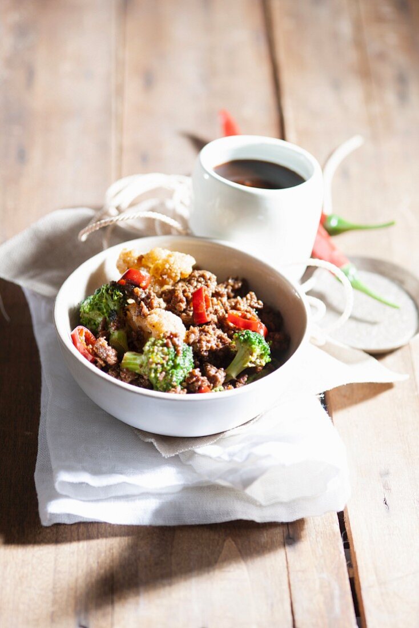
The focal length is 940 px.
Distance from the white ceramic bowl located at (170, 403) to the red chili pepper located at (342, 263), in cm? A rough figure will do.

around 24 centimetres

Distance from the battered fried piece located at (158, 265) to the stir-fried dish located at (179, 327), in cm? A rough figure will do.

around 5 centimetres

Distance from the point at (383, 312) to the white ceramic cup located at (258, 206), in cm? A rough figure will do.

around 13 centimetres

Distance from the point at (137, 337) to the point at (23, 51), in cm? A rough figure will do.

around 49 centimetres

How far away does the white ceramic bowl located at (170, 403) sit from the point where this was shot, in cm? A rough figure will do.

around 53 centimetres

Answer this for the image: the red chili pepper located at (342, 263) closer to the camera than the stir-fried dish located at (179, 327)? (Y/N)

N

